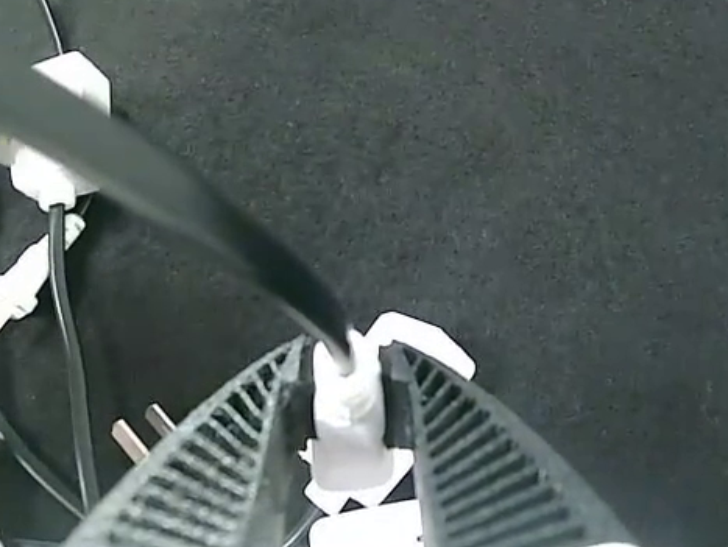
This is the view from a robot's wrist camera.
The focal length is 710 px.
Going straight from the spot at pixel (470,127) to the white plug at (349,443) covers 6.3 inches.
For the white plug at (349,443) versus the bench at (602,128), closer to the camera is the white plug.
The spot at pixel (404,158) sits 9.9 inches from the camera.
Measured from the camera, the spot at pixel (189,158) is 10.3 inches away.
